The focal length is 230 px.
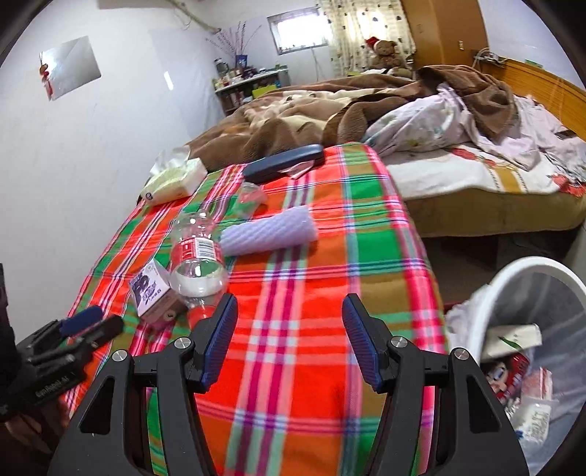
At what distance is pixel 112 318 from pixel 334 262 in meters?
0.209

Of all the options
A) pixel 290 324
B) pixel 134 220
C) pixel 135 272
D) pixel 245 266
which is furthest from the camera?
pixel 134 220

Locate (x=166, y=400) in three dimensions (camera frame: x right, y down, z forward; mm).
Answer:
(-35, 45, 45)

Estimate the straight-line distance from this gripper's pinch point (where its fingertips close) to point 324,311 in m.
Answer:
0.064

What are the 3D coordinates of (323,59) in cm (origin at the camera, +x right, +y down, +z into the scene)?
(39.2, -197.3, 179.5)

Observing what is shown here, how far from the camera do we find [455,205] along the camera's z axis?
1.428ft

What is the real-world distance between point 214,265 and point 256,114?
816 mm

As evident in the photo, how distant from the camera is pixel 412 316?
6.03 inches

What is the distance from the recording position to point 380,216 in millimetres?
242

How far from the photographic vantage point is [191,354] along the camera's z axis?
6.9cm

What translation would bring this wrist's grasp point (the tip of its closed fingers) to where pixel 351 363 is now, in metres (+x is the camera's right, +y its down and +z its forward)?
(0.046, 0.052, 0.015)

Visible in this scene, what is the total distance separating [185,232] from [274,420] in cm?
19.6

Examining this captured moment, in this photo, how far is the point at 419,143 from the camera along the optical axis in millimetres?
495

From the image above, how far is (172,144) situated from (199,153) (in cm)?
116.1

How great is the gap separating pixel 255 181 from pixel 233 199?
0.049 m

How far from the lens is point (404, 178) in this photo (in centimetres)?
47.1

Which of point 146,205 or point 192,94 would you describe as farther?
point 192,94

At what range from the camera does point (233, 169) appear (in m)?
0.439

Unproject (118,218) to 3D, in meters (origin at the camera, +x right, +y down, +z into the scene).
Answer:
(-0.976, -0.145, 1.030)

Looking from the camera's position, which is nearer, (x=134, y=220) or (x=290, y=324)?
(x=290, y=324)

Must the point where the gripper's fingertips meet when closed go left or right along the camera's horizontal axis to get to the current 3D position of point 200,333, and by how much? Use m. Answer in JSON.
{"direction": "left", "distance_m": 0.036}

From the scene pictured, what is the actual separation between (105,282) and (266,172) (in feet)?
1.144

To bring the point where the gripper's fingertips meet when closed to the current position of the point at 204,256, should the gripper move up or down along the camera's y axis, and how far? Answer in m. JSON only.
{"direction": "up", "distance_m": 0.024}

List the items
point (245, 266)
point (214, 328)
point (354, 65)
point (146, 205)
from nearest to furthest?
point (214, 328) → point (245, 266) → point (146, 205) → point (354, 65)

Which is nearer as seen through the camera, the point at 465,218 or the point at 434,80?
the point at 465,218

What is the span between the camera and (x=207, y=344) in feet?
0.243

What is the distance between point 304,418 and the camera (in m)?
0.123
